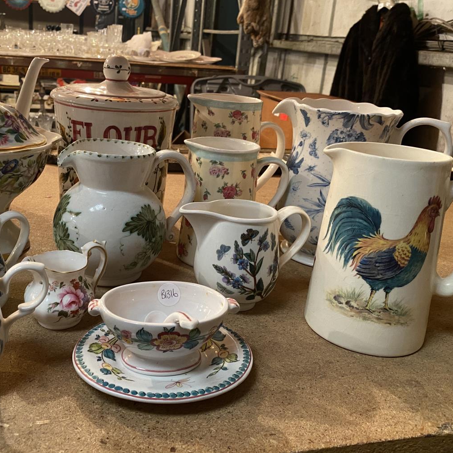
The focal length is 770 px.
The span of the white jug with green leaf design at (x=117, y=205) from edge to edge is 0.149 metres.
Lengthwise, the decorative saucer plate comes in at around 0.151 metres.
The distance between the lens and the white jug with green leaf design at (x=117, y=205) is 0.784 metres.
